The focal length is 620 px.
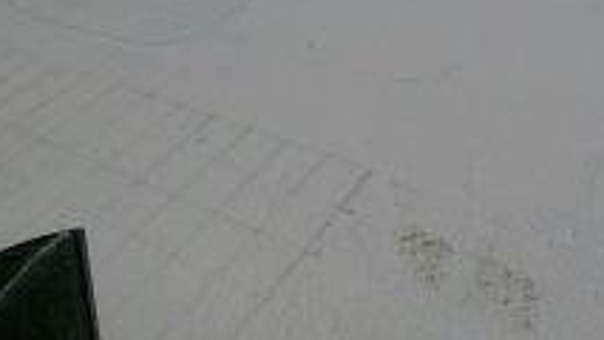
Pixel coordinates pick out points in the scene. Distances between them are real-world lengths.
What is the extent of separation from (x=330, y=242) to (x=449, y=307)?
4.7 cm

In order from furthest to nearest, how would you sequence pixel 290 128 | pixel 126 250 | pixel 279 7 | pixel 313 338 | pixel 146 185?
pixel 279 7
pixel 290 128
pixel 146 185
pixel 126 250
pixel 313 338

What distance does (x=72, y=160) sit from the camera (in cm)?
25.8

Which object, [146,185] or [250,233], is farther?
[146,185]

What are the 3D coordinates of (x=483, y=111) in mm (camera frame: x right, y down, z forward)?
(77, -24, 264)

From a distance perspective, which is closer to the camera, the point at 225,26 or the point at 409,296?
the point at 409,296

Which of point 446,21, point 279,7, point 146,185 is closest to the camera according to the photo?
point 146,185

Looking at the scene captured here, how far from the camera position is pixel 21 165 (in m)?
0.258

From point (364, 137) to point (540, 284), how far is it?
0.314ft

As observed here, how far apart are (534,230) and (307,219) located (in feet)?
0.259

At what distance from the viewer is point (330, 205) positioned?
0.226 meters

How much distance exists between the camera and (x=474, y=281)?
0.638ft

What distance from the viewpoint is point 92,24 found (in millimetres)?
354

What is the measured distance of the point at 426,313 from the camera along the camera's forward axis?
18.6 centimetres

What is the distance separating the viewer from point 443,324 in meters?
0.183

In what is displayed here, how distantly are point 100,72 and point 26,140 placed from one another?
0.186 ft

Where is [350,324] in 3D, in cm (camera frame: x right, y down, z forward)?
(1.5, 4.7, 18.5)

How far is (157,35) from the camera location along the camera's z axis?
33.7 centimetres

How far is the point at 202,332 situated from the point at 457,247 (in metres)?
0.088

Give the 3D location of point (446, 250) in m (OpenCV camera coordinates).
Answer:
(0.049, 0.027, 0.205)

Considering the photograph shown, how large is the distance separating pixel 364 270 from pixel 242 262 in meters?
0.041

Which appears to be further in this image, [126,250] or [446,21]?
[446,21]

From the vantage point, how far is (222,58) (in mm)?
314
